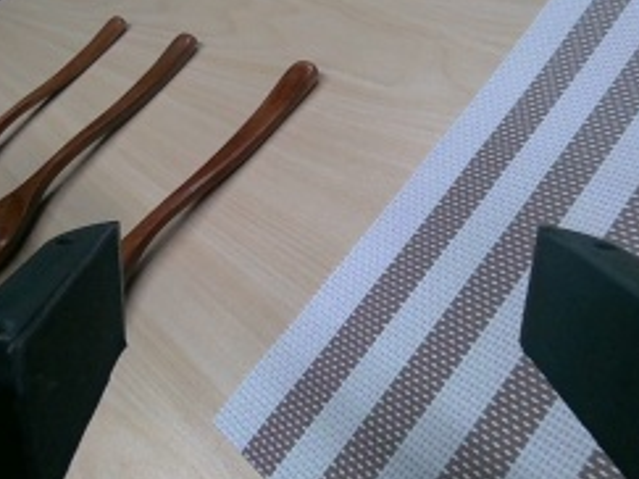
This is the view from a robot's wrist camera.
Of the placemat at (632, 135) and point (93, 43), which sits deeper in the scene? Point (93, 43).
Is point (222, 467) less than 4 inches away from where the picture was taken? Answer yes or no. No.
What distance is point (514, 35) from the camera at? Roughly is fine. Don't use digits. Eight inches.
Which object, point (351, 190) or point (635, 180), has more distance to the camera? Point (351, 190).
Measure how far point (487, 119) and point (314, 448) are from each other. Roughly is fine. Don't use digits. Five inches.
How do point (487, 119) and point (314, 448) compare, which is closer to the camera? Point (314, 448).
